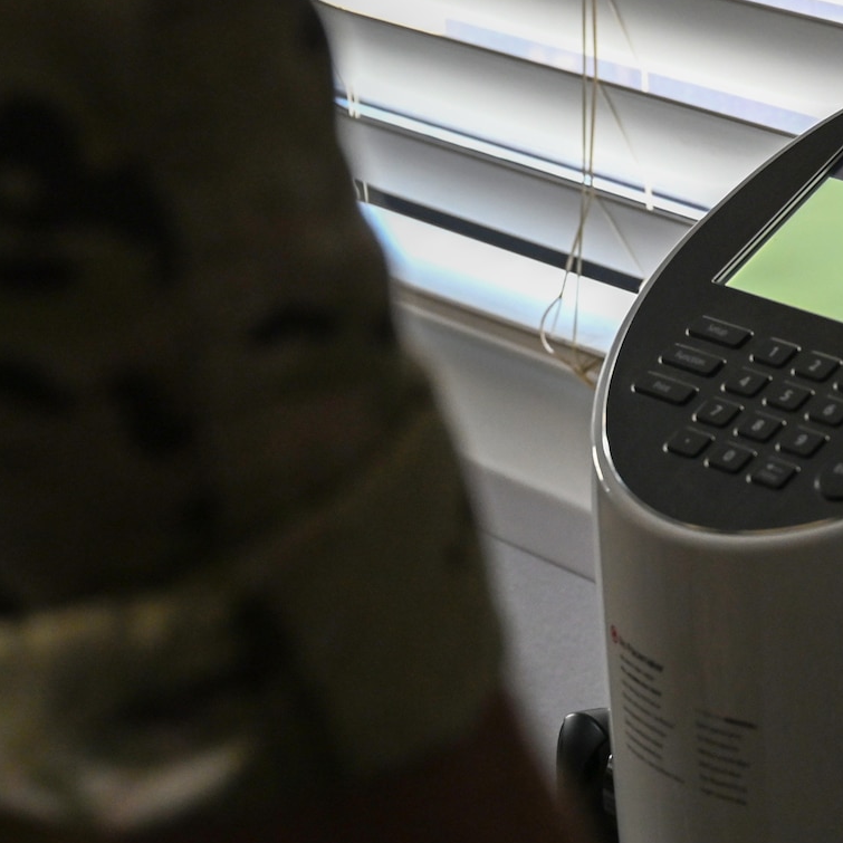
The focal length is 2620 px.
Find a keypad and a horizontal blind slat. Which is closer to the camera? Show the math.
Keypad: at (779, 393), depth: about 101.2 cm
Horizontal blind slat: at (547, 109), depth: about 153.5 cm
Compare the depths: 101.2 < 153.5
Answer: keypad
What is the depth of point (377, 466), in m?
0.637
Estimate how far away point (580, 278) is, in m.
1.550
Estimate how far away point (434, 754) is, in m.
0.649
